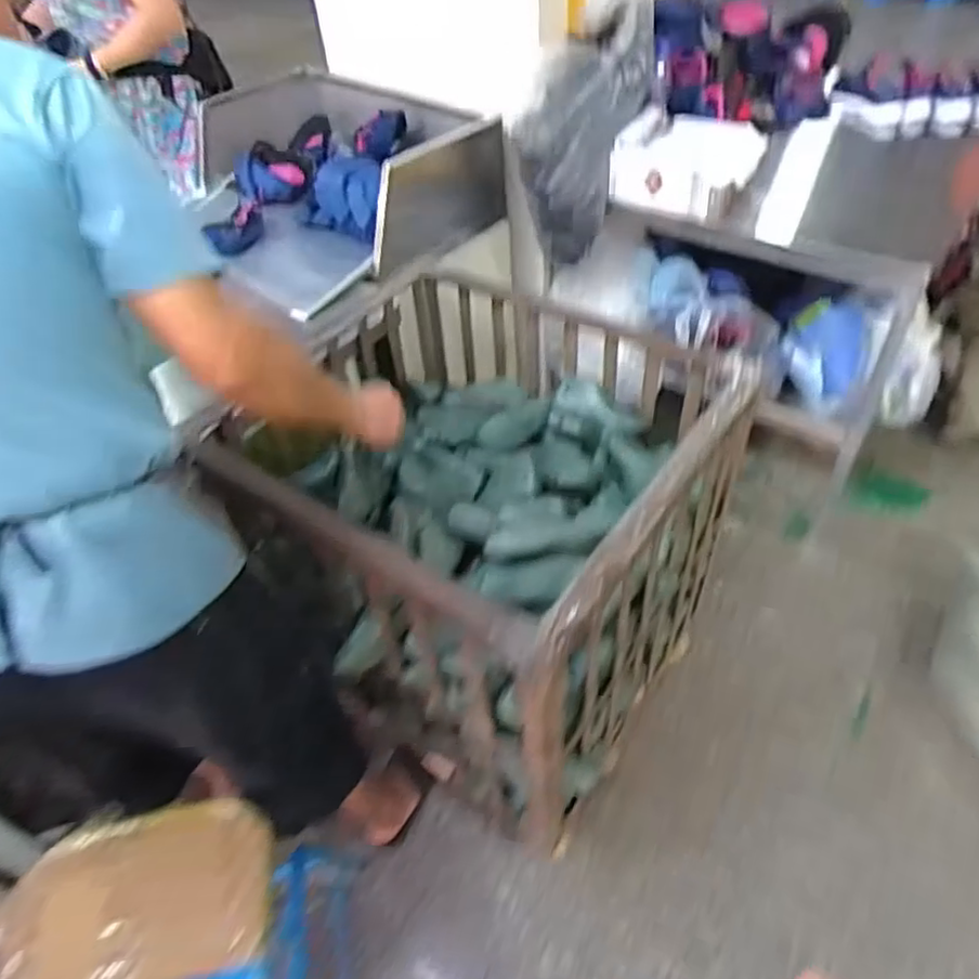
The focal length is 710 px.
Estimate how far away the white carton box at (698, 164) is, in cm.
153.0
